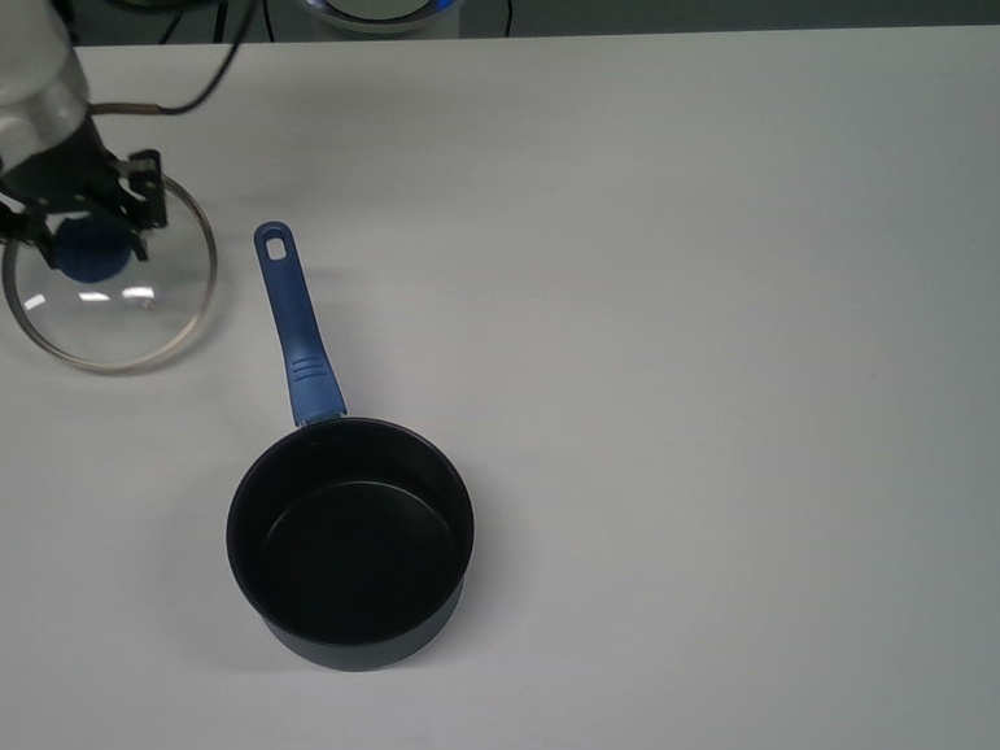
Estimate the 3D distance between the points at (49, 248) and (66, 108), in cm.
19.0
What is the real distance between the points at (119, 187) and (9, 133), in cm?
15.8
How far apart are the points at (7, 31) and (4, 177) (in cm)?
14.3
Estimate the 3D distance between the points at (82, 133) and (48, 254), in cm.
15.6
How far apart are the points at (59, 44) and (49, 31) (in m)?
0.011
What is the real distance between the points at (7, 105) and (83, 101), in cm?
5.8
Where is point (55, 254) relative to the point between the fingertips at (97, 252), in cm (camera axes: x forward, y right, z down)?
-1.1, -3.0, 0.4
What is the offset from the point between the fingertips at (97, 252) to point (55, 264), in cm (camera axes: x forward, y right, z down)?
-1.4, -2.8, 1.2
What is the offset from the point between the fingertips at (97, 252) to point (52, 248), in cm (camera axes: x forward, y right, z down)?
-2.0, -2.8, 0.1
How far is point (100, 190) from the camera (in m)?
0.816
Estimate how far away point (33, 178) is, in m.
0.756
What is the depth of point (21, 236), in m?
0.860
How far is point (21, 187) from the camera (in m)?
0.767
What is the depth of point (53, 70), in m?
0.688
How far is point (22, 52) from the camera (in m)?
0.661
